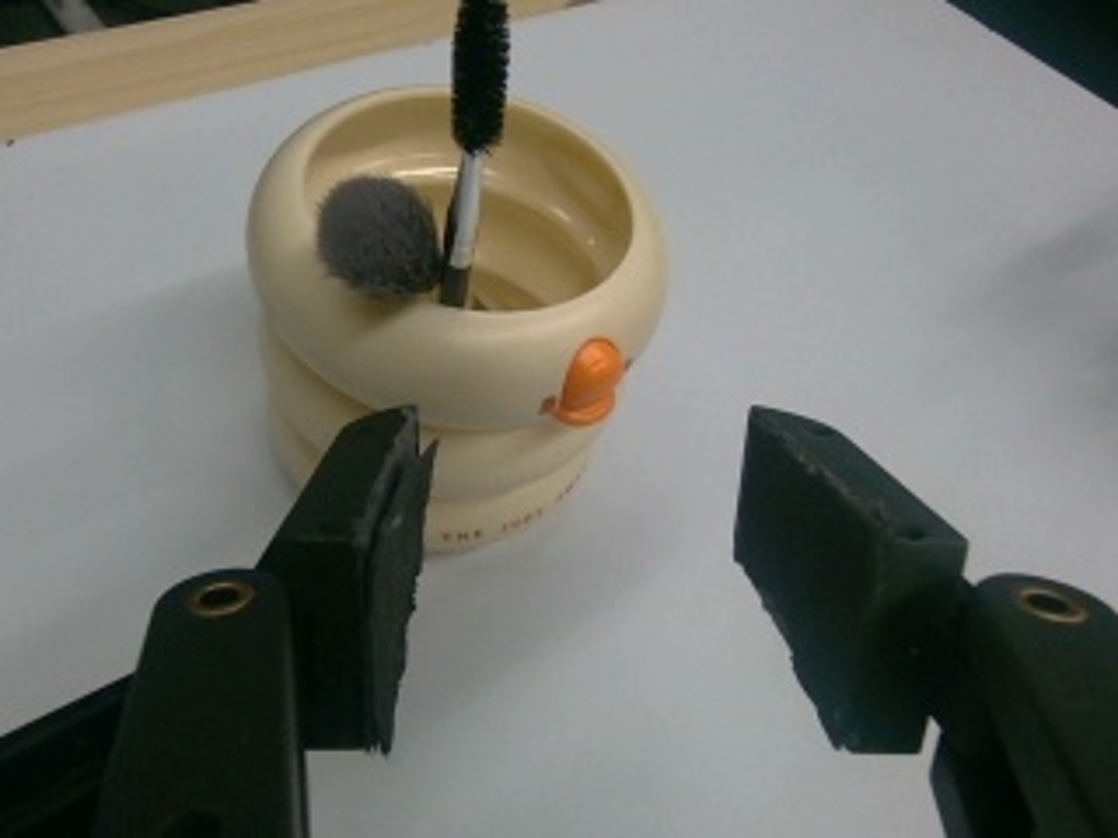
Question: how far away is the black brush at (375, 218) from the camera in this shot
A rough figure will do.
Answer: ~13 centimetres

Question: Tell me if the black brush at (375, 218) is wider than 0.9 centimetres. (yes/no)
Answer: yes

